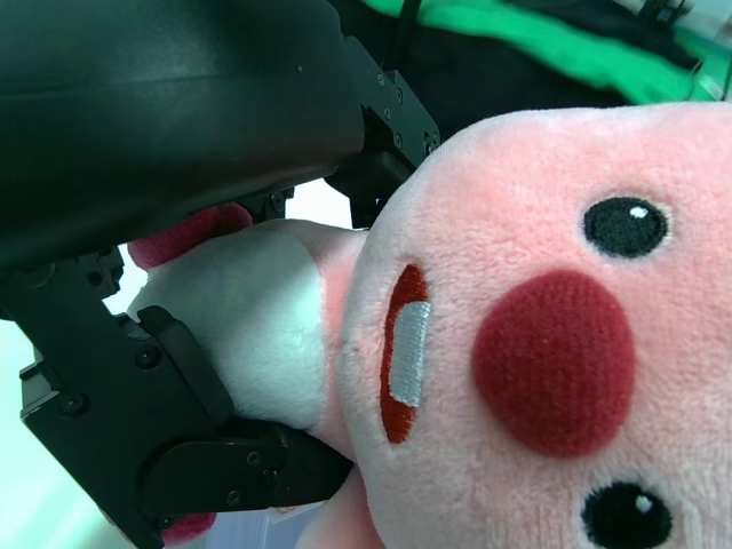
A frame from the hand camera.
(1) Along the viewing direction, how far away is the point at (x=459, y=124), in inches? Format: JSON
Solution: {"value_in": 25.2}
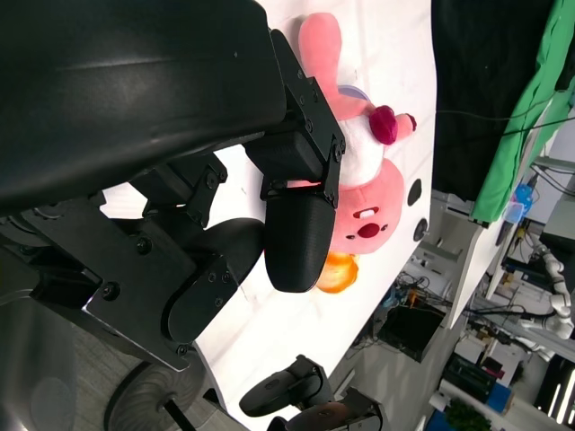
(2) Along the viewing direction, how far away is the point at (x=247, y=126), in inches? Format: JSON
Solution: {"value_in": 3.3}
